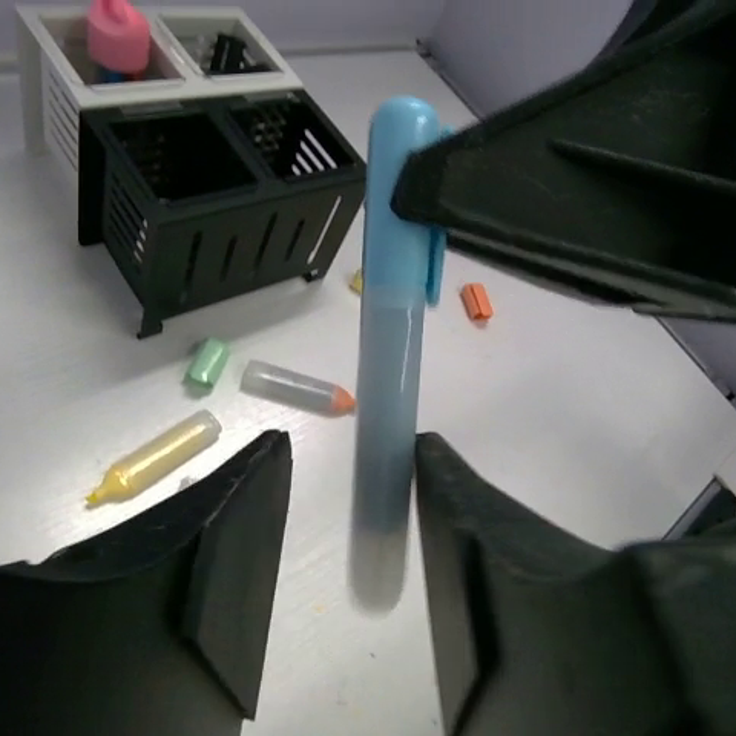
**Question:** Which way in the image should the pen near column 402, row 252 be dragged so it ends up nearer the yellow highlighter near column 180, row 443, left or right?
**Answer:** left

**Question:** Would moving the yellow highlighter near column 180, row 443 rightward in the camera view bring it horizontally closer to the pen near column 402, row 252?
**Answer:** yes

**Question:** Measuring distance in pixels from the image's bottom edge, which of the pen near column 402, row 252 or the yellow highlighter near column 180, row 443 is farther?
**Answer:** the pen

